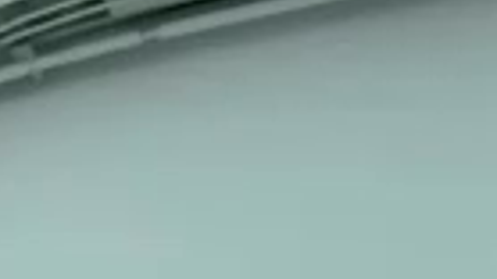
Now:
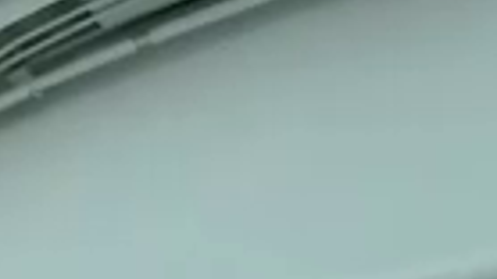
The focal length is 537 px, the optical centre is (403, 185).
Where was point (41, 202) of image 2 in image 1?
[26, 182]
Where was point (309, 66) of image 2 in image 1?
[314, 82]
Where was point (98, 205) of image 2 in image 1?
[83, 194]
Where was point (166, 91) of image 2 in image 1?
[167, 88]
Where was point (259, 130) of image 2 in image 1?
[255, 141]
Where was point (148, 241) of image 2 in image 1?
[127, 238]
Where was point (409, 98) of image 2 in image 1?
[410, 128]
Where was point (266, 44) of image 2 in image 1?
[274, 55]
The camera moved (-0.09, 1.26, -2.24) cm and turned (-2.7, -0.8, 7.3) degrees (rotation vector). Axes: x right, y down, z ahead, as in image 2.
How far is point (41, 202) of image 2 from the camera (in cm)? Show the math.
In image 1: (26, 182)
Lens distortion: too large to triangulate
Depth by eye ≈ 136.7 cm
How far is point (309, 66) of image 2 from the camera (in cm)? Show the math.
In image 1: (314, 82)
Lens distortion: small
Corrected for the turn = (314, 82) rotated by (2.7, 0.8, -7.3) degrees = (307, 68)
Disparity in x = 307 − 309 = -2 px, too small to triangulate
Depth by eye ≈ 148.8 cm
